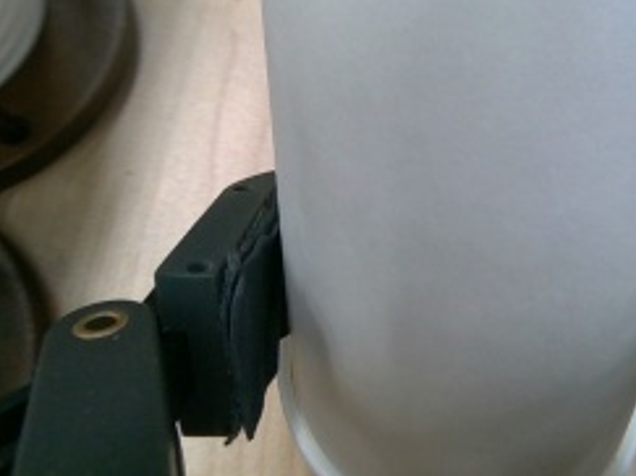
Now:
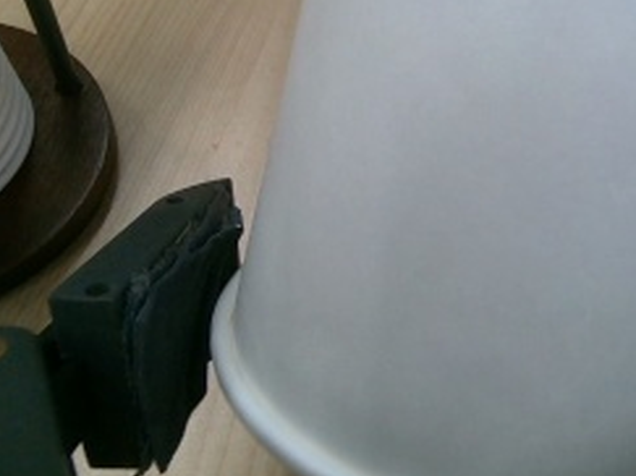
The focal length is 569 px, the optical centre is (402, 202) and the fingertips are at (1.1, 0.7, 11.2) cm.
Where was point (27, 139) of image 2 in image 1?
[39, 4]
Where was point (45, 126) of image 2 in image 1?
out of view
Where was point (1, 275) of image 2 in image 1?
[42, 146]
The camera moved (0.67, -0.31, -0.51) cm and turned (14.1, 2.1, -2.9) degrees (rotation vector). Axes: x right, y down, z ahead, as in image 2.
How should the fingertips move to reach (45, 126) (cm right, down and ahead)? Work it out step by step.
Match in image 1: out of view, so can't triangulate
Depth ≈ 18.1 cm
Right of the camera = (x - centre x) × depth / focal length = (45 - 402) × 18.1 / 569 = -11.4 cm
Down from the camera = (y - centre y) × depth / focal length = (126 - 202) × 18.1 / 569 = -2.4 cm
Offset = (right, down, depth) - fingertips = (-11.4, -2.4, 18.1) - (1.1, 0.7, 11.2) = (-12.5, -3.1, 6.9) cm
Would closing now pinch that exact spot? no
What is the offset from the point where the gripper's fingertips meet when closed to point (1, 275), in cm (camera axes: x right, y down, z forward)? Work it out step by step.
Match in image 1: (42, 146)
Lens distortion: small, but the shift is too small to rely on once the turn is undone
Depth ≈ 15.6 cm
Right of the camera = (x - centre x) × depth / focal length = (1 - 402) × 15.6 / 569 = -11.0 cm
Down from the camera = (y - centre y) × depth / focal length = (275 - 202) × 15.6 / 569 = 2.0 cm
Offset = (right, down, depth) - fingertips = (-11.0, 2.0, 15.6) - (1.1, 0.7, 11.2) = (-12.1, 1.3, 4.4) cm
Would closing now pinch that exact spot? no
